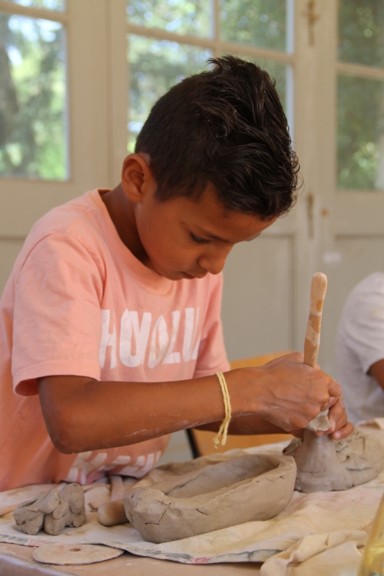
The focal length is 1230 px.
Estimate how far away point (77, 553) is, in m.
1.158
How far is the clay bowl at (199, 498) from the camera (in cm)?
122.3
